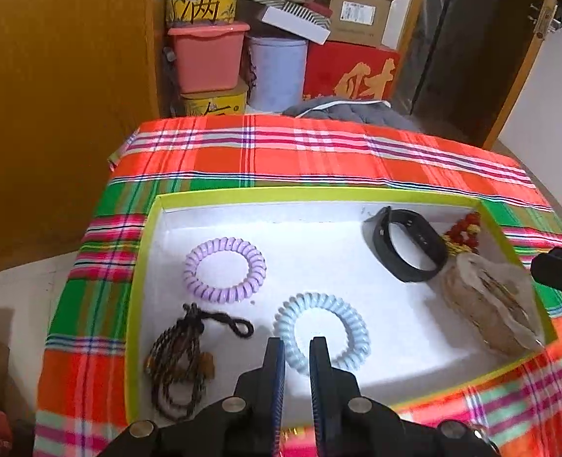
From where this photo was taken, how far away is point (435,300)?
Approximately 7.6 inches
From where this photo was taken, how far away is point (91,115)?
Approximately 20.3 inches
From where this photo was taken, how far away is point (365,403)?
Approximately 2.8 inches
